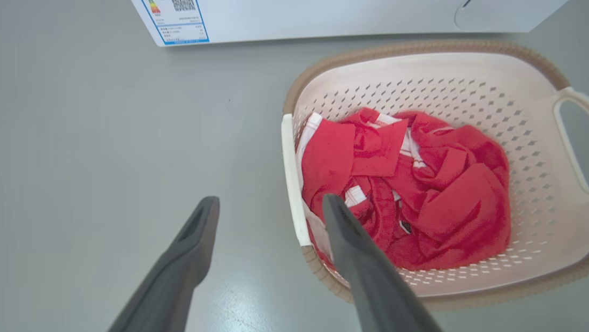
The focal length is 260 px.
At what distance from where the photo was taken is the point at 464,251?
275 mm

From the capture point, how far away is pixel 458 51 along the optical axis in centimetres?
24.7

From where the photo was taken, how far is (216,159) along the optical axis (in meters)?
0.31

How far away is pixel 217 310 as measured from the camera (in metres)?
0.27

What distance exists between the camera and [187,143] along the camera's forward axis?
0.31 m

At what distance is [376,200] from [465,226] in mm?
94

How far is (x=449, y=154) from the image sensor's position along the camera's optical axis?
0.974ft

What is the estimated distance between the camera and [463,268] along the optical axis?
263mm

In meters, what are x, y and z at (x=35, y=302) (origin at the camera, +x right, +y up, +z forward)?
(-0.273, -0.143, 0.234)

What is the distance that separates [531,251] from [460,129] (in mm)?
152

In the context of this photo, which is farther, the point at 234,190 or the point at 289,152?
the point at 234,190

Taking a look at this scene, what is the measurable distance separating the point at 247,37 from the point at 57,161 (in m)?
0.28

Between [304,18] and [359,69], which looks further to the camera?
[304,18]

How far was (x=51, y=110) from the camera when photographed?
0.28m

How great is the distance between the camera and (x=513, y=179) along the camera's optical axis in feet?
0.98

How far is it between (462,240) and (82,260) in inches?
16.11

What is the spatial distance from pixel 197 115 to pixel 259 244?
0.571ft

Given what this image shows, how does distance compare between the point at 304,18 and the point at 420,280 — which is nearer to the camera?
the point at 420,280

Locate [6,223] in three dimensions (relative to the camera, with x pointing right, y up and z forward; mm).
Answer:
(-312, -62, 244)

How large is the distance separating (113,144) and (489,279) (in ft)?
1.36

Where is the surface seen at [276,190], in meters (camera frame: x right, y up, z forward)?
(-0.023, -0.030, 0.314)
